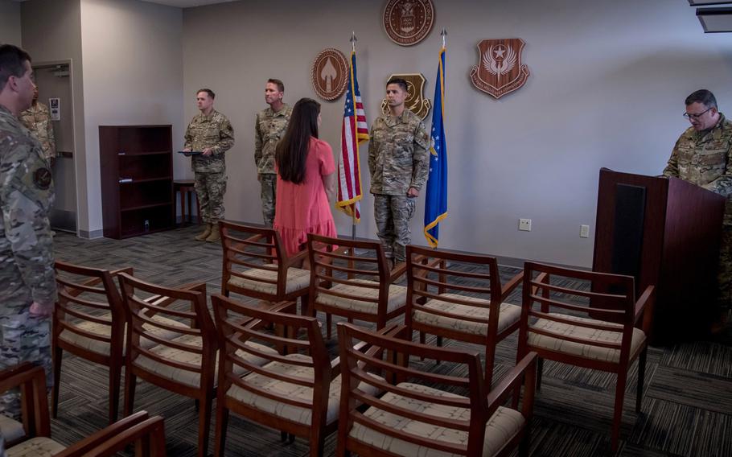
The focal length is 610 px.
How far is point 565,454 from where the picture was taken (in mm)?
2613

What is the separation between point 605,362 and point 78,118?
6312 millimetres

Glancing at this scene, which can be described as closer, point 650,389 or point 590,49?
point 650,389

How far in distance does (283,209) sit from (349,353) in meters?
2.24

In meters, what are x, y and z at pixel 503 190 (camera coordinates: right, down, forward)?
(1.35, -0.37, 6.00)

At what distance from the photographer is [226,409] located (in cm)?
228

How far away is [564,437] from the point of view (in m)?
2.77

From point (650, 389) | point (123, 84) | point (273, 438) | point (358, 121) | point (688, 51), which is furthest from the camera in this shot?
point (123, 84)

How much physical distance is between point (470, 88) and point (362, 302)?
3.53m

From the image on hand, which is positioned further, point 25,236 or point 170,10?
point 170,10

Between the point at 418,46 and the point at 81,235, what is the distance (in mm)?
4377

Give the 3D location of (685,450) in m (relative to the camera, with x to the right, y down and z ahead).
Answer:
(1.38, 0.96, 2.65)

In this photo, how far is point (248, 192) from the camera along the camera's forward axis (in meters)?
7.73

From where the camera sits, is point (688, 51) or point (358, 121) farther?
point (358, 121)

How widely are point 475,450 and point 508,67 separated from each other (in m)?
4.70

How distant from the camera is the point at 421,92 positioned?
6234 millimetres

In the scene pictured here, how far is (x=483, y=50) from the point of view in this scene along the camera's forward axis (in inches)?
232

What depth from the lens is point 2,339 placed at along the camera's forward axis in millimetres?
2182

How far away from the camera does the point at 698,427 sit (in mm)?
2867

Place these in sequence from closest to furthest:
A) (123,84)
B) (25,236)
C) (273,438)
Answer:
(25,236) → (273,438) → (123,84)

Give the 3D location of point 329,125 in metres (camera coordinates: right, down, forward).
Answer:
(-0.42, -1.18, 6.97)

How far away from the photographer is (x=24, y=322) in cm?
218

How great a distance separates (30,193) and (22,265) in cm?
25
